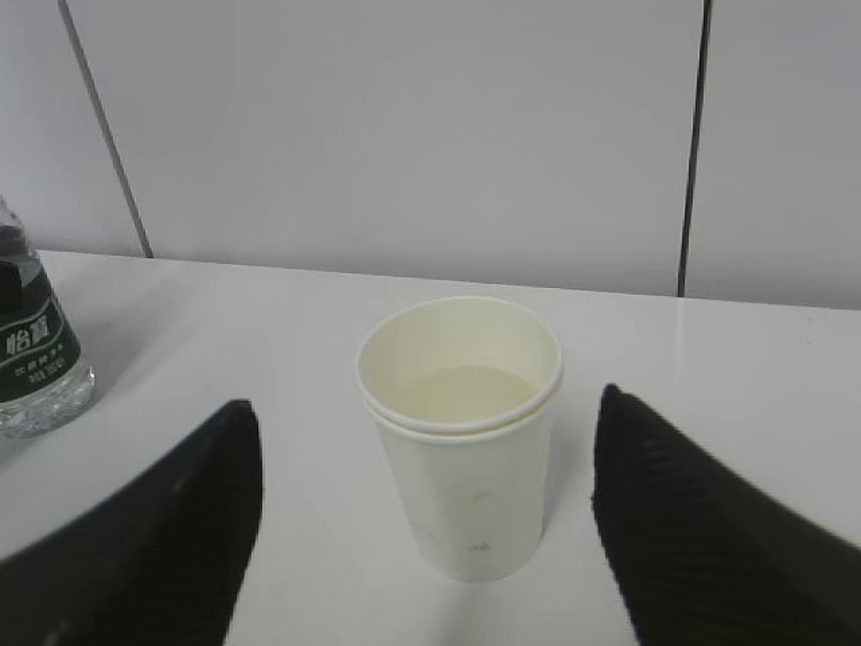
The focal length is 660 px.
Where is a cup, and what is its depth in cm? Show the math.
Location: (459, 373)
Edge pixels: (435, 301), (530, 557)
Span in pixels = sqrt((530 - 435)**2 + (557 - 301)**2) = 273 px
Real span ~ 10.5 cm
Distance = focal length * real span / span in pixels = 660 * 10.5 / 273 = 25.4 cm
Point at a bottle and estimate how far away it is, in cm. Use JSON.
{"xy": [46, 373], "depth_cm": 35.0}
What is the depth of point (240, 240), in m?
0.510
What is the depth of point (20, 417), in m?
0.351
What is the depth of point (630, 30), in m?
0.348
